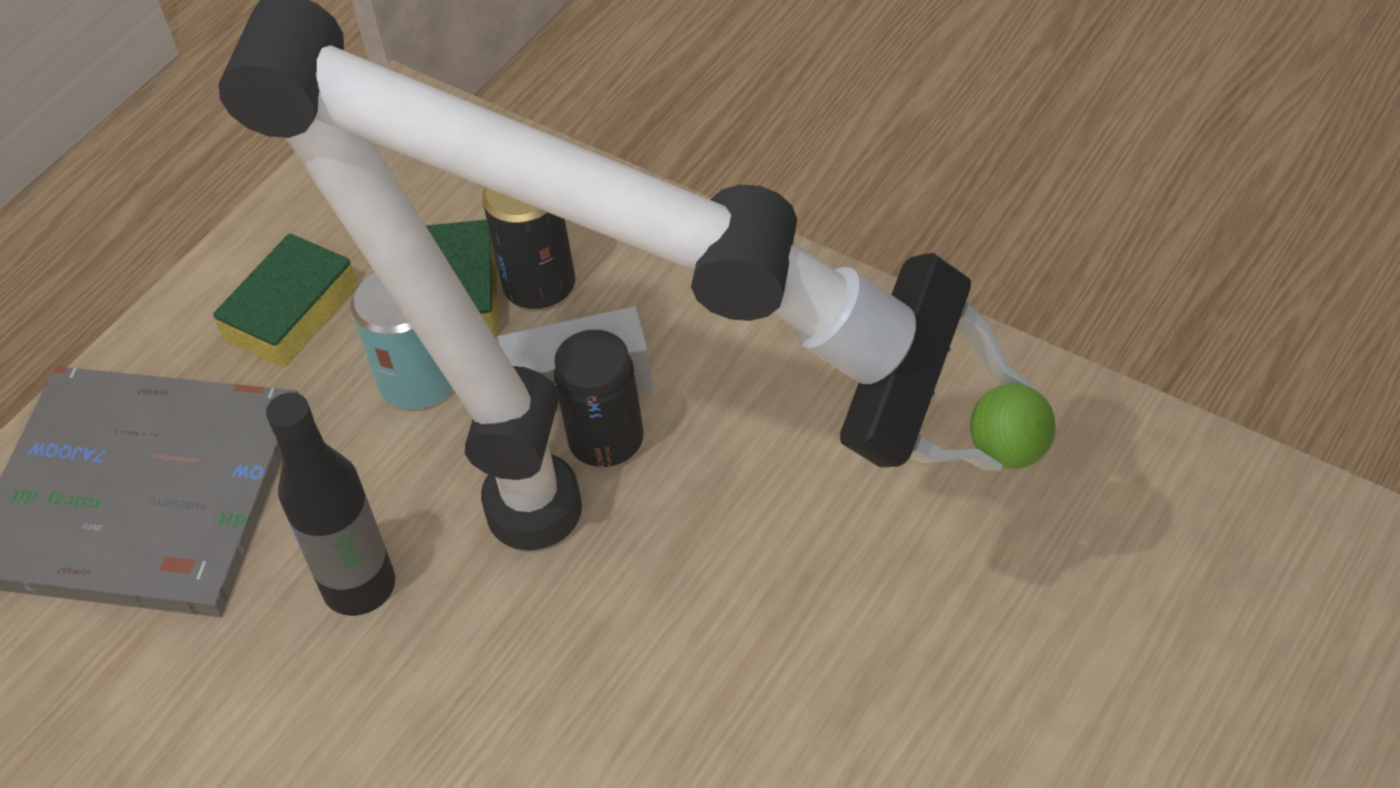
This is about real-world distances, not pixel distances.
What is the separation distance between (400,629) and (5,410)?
57.23 inches

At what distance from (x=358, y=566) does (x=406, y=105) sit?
42.0cm

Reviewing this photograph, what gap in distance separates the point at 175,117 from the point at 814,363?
1.788 m

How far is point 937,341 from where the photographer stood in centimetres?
123.2

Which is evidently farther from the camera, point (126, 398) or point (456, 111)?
point (126, 398)

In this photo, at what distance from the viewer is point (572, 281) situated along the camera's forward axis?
1.616 m

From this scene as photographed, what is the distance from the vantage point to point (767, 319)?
1591 millimetres

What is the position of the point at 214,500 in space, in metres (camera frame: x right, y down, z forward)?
(-0.397, 0.087, 1.486)

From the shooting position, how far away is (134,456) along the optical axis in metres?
1.519

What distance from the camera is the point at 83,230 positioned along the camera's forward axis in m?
2.855

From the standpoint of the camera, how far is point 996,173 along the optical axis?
279.8 centimetres

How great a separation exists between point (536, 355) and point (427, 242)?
293 millimetres

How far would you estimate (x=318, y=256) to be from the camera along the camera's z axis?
162.3cm

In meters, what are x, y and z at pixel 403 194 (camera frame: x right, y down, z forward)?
(-0.197, -0.132, 1.206)

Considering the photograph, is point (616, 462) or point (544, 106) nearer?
point (616, 462)

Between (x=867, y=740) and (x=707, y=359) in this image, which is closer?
(x=867, y=740)

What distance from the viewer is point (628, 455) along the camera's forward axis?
4.912 ft

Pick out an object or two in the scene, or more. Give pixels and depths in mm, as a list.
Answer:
- bottle (329, 513): 1324 mm
- box (136, 490): 1497 mm
